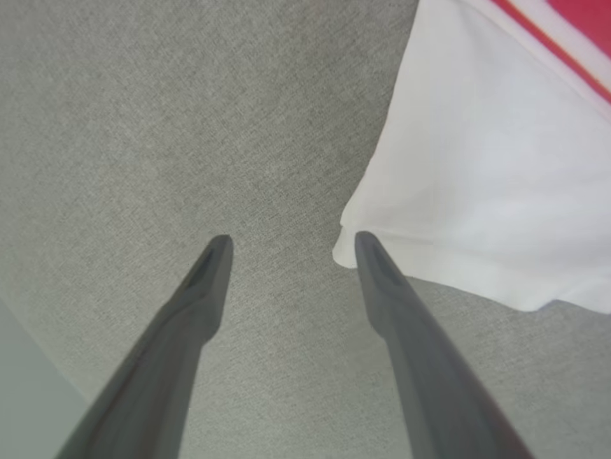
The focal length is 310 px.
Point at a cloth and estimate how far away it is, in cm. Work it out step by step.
Pixel: (522, 199)
Edge pixels: (510, 306), (578, 32)
Size in pixels = √((578 − 510)² + (306 − 32)²) = 282 px
Physical size ≈ 11.9 cm
Depth = focal length × physical size / size in pixels = 310 × 11.9 / 282 = 13.1 cm
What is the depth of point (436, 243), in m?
0.151
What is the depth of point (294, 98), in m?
0.145
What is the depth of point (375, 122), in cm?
14.0
